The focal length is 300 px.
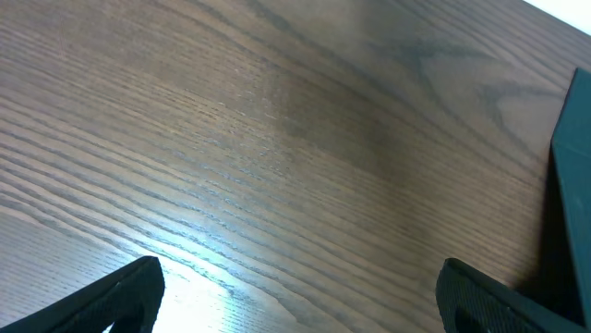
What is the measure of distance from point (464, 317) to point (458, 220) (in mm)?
217

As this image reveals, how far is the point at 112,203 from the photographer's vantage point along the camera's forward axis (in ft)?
0.787

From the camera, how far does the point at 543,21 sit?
0.943ft

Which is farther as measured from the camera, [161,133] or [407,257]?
[407,257]

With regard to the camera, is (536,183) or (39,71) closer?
(39,71)

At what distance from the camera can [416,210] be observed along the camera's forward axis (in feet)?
0.881

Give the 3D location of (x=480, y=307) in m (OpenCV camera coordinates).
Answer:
(0.045, 0.034, 0.073)

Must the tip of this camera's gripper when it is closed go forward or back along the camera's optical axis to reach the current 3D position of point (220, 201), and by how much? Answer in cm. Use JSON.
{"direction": "forward", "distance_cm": 15.4}

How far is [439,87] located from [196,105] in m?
0.216

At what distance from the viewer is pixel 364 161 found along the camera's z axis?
0.867 ft

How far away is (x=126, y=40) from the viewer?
243mm

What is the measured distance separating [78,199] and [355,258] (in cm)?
23.3

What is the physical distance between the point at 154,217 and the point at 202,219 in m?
0.038

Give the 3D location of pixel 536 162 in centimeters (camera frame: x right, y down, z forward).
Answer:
(22.7, -0.5, 28.3)

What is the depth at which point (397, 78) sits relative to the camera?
26.9cm

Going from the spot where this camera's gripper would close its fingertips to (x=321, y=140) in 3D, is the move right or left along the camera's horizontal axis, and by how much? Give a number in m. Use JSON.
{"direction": "right", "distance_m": 0.022}

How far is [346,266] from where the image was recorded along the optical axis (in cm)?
26.0

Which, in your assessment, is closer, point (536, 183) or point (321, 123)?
point (321, 123)

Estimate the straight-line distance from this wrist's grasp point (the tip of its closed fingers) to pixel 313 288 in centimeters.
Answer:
17.7

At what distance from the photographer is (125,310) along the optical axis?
0.252ft

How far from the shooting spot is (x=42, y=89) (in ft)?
0.772

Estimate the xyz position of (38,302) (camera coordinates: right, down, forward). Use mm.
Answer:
(-203, 105, 232)

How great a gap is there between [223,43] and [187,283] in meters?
0.202

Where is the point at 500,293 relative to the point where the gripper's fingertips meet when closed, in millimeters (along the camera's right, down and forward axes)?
(48, -4, -26)

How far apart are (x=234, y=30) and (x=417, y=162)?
0.648 ft
